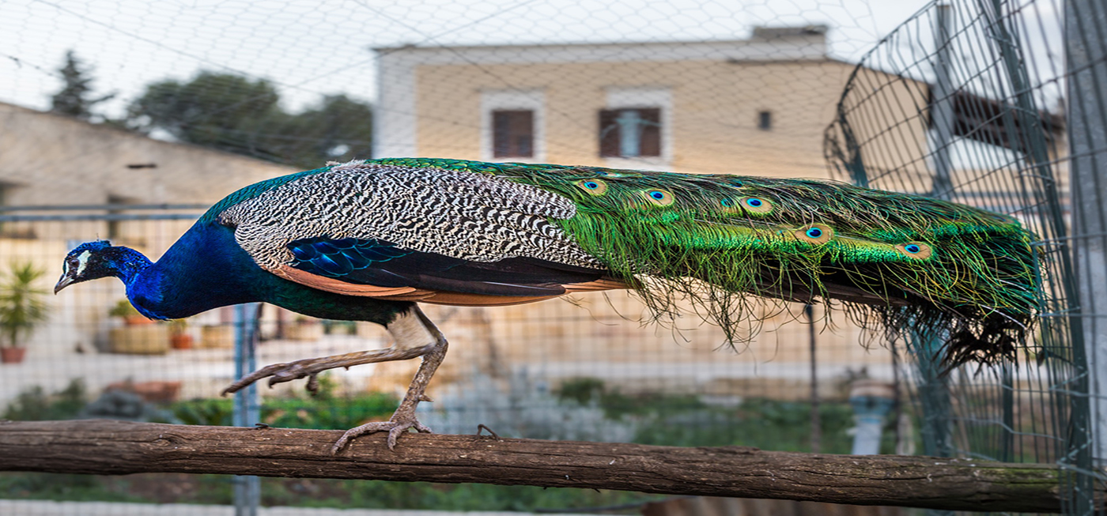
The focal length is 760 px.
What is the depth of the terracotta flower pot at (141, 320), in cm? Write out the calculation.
Opposite edges: (125, 323), (154, 321)
True size: about 25.0 cm
Apparent size = sqrt((154 - 125)^2 + (323 - 321)^2) = 29 px
Depth = focal length * true size / apparent size = 760 * 25.0 / 29 = 655.2 cm
